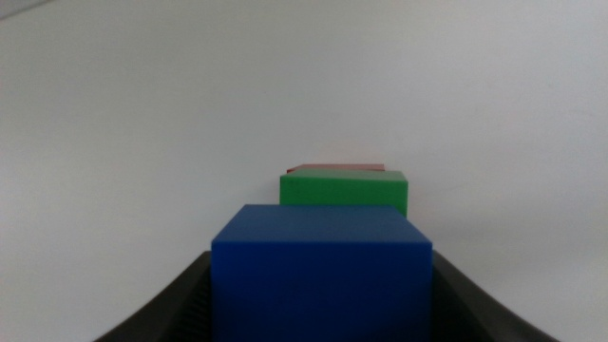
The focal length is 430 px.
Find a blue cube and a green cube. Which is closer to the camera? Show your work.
Blue cube: pixel (321, 275), depth ≈ 10.7 cm
Green cube: pixel (344, 194), depth ≈ 16.7 cm
Comparison: 10.7 < 16.7
Closer to the camera: blue cube
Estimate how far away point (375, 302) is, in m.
0.108
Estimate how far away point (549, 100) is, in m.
0.246
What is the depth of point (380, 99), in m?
0.256
